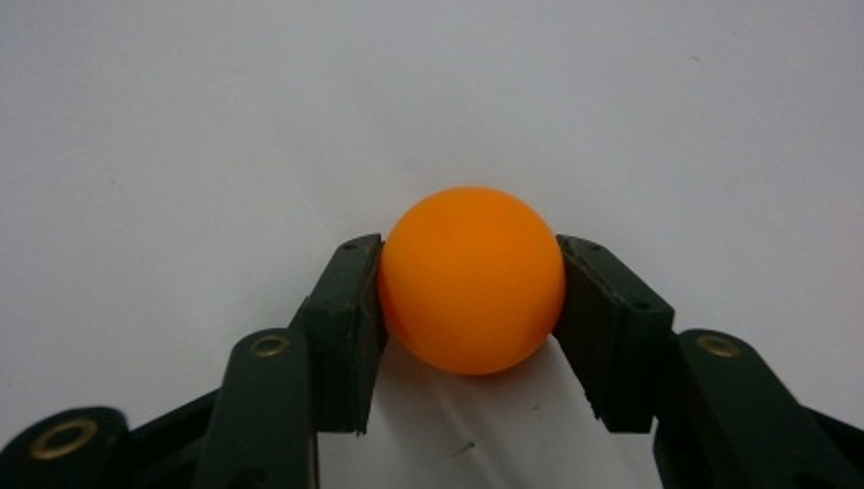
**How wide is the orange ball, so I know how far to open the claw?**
1.3 in

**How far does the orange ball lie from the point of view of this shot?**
2.8 in

